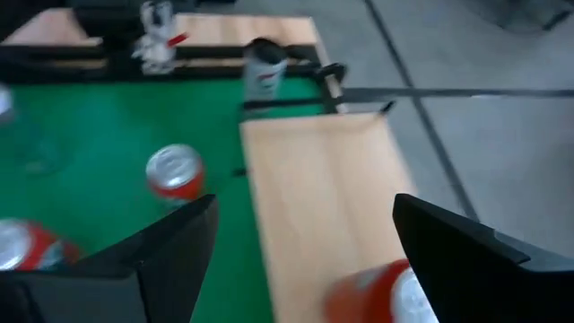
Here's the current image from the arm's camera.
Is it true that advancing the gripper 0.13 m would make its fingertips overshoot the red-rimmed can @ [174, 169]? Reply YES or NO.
NO
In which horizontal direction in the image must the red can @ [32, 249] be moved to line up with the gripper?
right
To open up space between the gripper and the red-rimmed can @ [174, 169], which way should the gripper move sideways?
right
